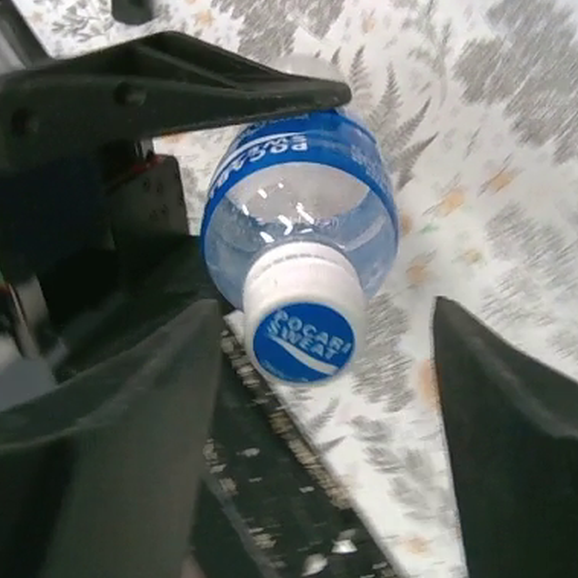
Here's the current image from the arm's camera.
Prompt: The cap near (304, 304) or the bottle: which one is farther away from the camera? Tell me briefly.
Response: The bottle.

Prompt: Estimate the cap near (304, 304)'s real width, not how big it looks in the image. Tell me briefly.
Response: Around 3.0 centimeters across.

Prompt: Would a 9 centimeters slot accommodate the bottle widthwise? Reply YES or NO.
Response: YES

